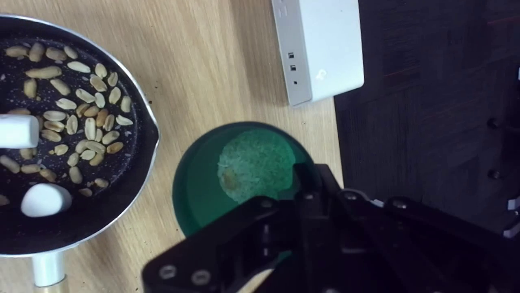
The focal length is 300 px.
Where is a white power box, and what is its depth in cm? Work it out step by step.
Position in the image: (318, 29)
Opposite edges: (280, 53), (361, 43)
Size in the image = sqrt((361 - 280)^2 + (53 - 43)^2) = 82 px
True size: about 9.3 cm
Distance from the camera = focal length * true size / size in the image = 300 * 9.3 / 82 = 34.0 cm
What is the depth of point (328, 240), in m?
0.092
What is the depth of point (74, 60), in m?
0.265
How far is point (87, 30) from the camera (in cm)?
26.8
